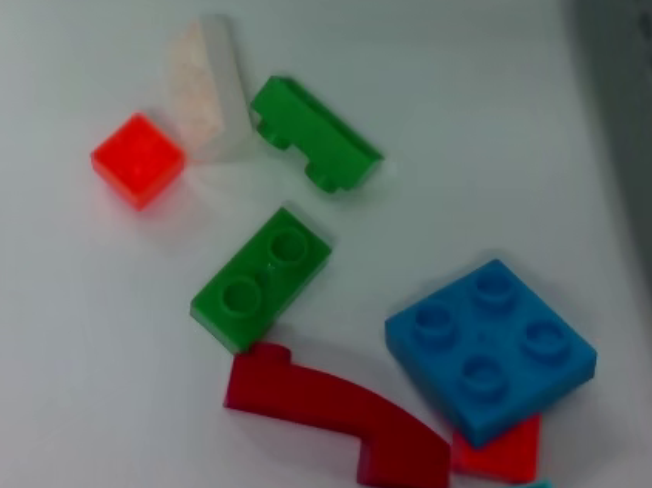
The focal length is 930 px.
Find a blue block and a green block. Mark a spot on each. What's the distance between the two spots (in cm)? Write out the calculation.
Blue block: at (490, 351), depth: about 19.9 cm
Green block: at (261, 277), depth: about 21.0 cm
Difference across the image: about 5.0 cm
Depth difference = 21.0 - 19.9 = 1.1 cm
Straight-line distance = sqrt(difference across the image^2 + depth difference^2) = sqrt(5.0^2 + 1.1^2) = 5.1 cm
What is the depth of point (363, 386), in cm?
21.0
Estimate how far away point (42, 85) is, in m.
0.236
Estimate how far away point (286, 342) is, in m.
0.213
